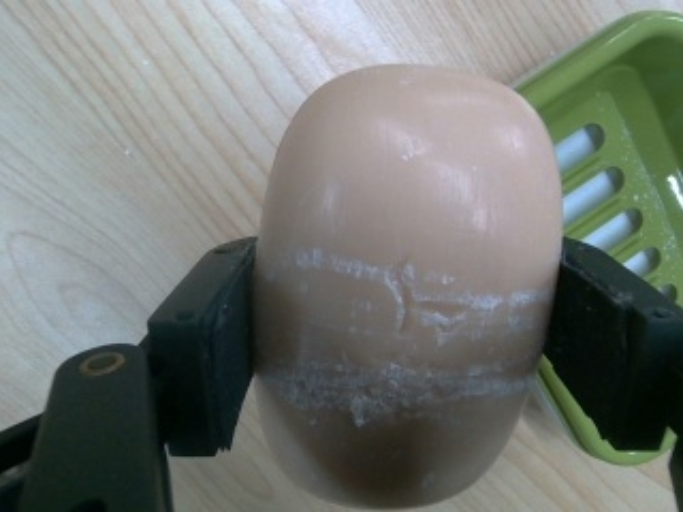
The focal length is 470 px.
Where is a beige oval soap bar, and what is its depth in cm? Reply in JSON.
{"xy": [408, 240], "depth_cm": 7.3}
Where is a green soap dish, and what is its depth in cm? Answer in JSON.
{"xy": [671, 205], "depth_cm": 16.9}
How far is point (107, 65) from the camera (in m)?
0.14
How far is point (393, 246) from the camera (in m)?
0.07
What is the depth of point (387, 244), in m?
0.07
